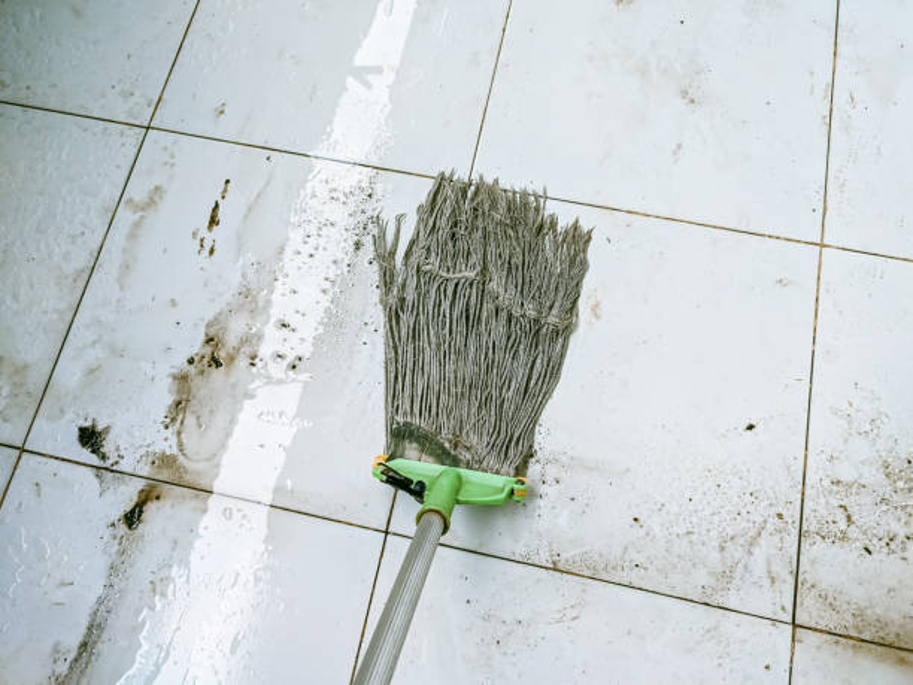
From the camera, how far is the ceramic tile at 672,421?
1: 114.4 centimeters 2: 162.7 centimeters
1

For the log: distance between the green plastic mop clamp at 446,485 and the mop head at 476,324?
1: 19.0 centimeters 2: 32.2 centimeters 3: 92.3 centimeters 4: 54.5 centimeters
1

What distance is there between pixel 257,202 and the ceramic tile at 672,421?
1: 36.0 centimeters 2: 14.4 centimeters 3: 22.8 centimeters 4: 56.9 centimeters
4

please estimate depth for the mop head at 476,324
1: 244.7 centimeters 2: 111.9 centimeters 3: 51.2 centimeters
2

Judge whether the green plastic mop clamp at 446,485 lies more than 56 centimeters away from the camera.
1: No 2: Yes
2

